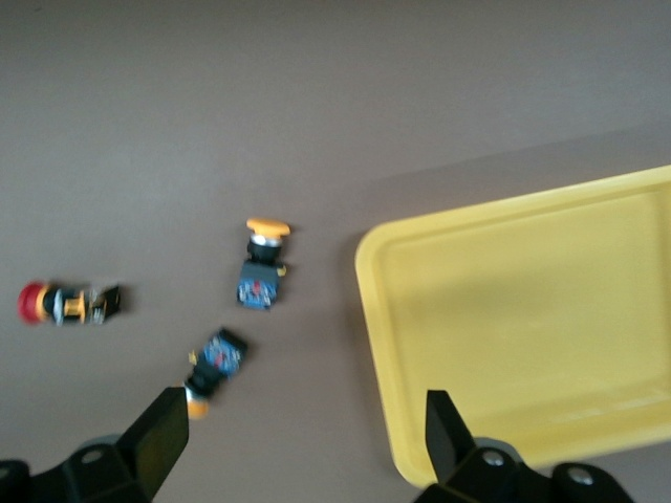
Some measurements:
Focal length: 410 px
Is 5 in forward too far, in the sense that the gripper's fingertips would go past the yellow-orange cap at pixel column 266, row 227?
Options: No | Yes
No
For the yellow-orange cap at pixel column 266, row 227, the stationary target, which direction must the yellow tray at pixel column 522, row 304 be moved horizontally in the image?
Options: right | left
left
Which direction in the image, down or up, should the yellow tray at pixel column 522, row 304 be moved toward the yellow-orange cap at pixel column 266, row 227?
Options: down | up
up
